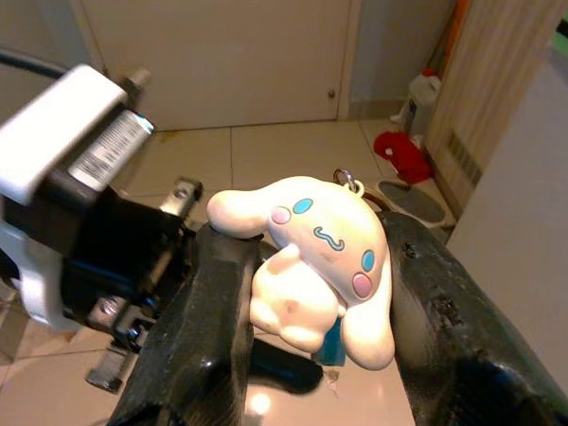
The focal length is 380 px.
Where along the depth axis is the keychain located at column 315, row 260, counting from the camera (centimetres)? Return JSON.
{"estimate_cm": 8}
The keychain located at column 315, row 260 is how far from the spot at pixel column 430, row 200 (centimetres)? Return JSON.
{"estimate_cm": 109}
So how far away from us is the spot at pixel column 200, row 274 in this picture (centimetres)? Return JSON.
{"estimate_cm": 7}
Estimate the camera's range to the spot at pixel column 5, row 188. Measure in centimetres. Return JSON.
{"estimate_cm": 10}
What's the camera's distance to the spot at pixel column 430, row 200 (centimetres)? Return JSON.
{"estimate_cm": 109}
